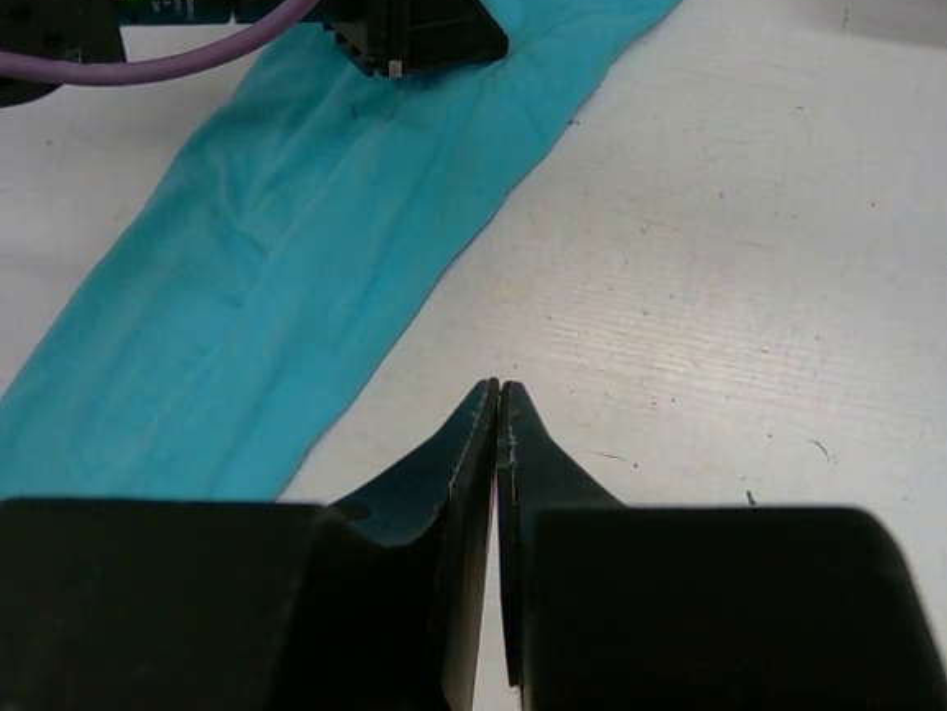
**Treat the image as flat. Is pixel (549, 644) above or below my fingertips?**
below

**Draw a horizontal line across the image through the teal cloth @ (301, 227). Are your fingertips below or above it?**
below

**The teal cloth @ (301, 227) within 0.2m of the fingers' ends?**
no

